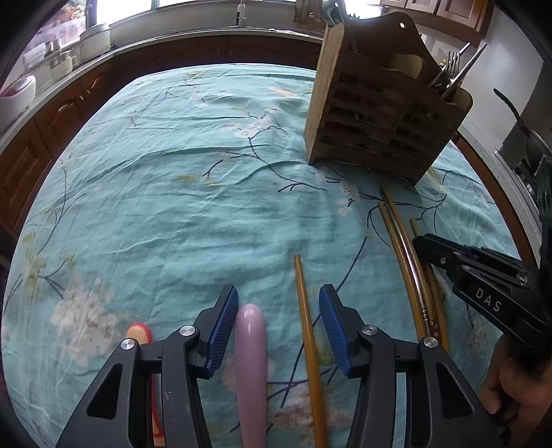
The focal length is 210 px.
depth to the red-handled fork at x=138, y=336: 10.4 cm
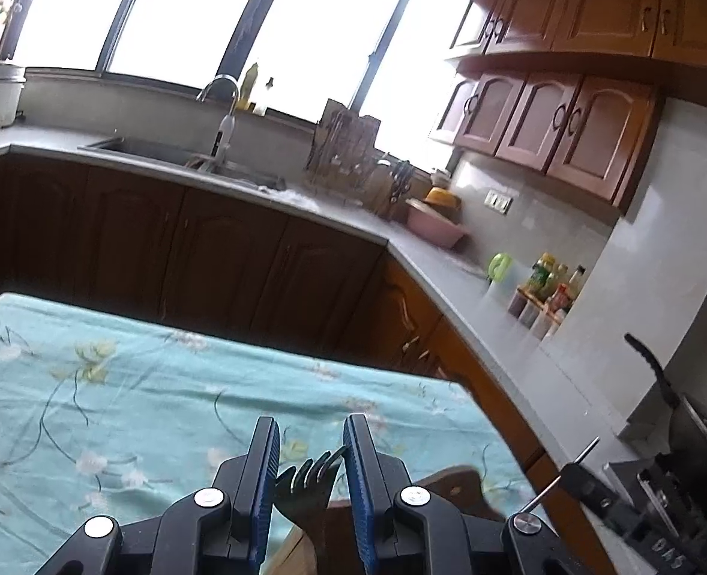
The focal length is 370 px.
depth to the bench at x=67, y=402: 26.3 cm
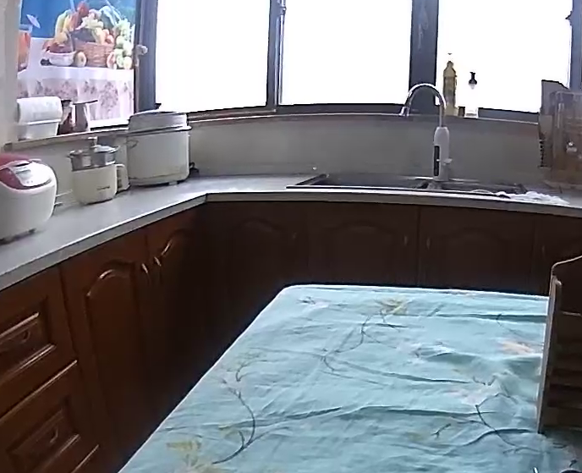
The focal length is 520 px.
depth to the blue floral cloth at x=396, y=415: 49.6 cm
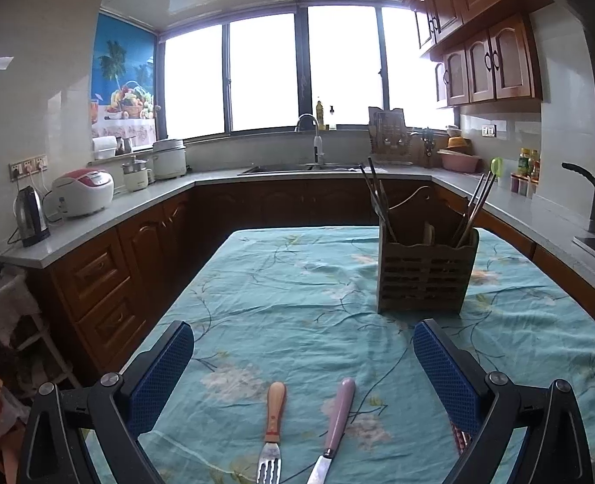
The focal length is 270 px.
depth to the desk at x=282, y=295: 49.3 cm
